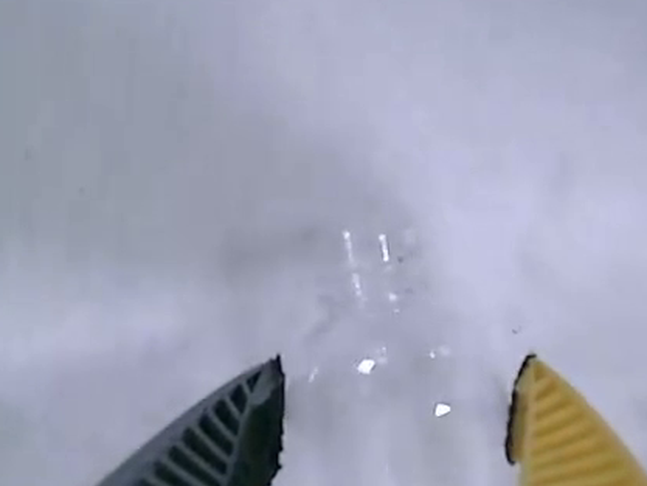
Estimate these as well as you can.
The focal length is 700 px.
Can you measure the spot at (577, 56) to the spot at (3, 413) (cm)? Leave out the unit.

13.9

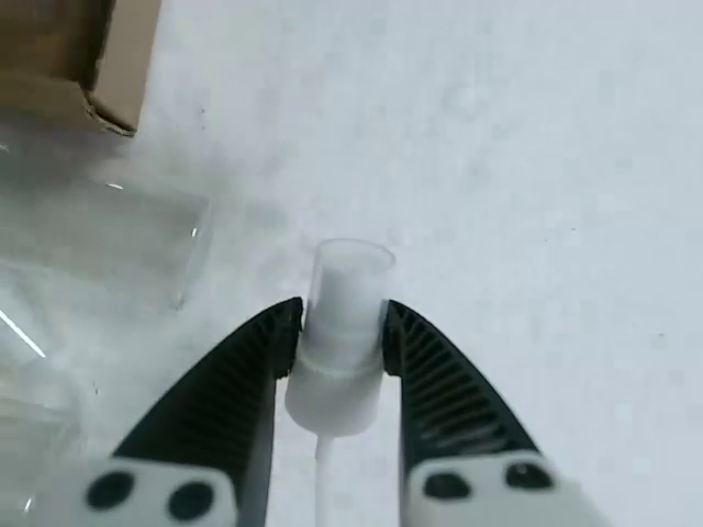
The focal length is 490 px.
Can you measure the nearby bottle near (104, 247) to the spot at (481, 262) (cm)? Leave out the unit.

14.9

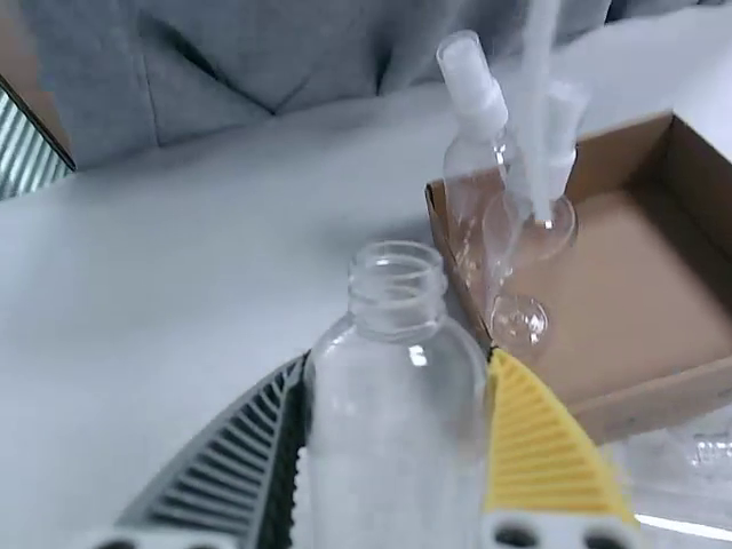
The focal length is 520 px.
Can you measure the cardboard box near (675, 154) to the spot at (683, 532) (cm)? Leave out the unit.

21.1

